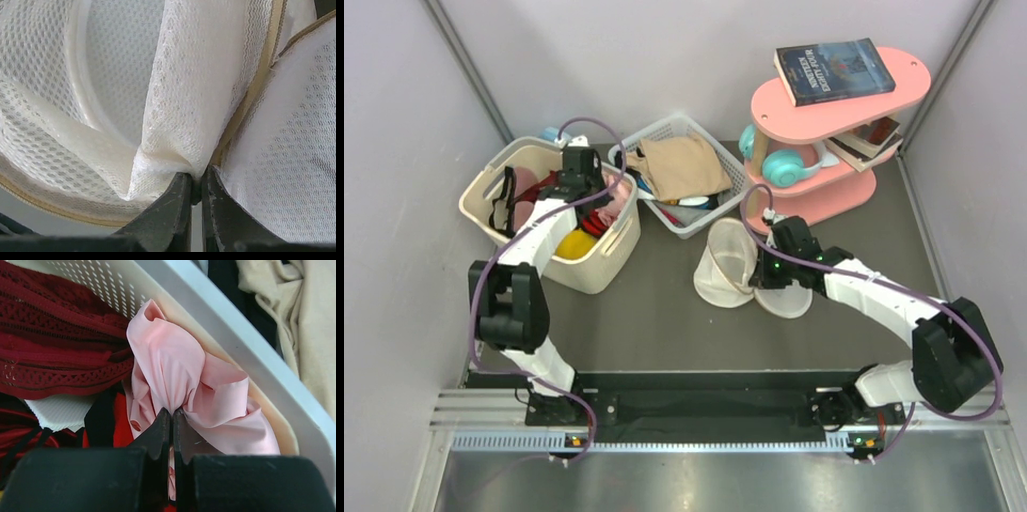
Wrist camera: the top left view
[request] Looking at this photo, what's the depth of the unzipped laundry bag at (148, 48)? Use a full sentence.
[reply] Relative to the camera, the unzipped laundry bag at (148, 48) sits at a depth of 8.4 inches.
[request] For pixel (135, 58) and pixel (263, 188), which is farther from the camera? Use a full sentence.
[reply] Of pixel (135, 58) and pixel (263, 188), the more distant from the viewpoint is pixel (135, 58).
[request] Range to pixel (266, 67)? Use a full sentence.
[reply] The distance between the camera and pixel (266, 67) comes out to 5.7 inches.
